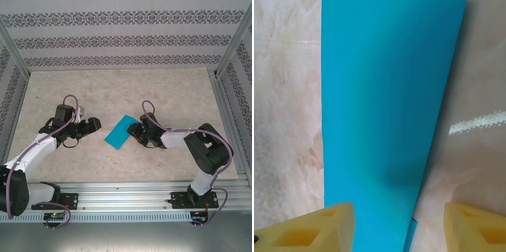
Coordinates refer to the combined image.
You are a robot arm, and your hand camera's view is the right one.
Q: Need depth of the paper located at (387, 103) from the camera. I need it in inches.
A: Its depth is about 4.1 inches.
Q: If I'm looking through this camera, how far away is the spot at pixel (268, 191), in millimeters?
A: Roughly 343 millimeters from the viewpoint.
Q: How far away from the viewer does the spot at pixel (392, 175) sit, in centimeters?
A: Roughly 11.2 centimeters from the viewpoint.
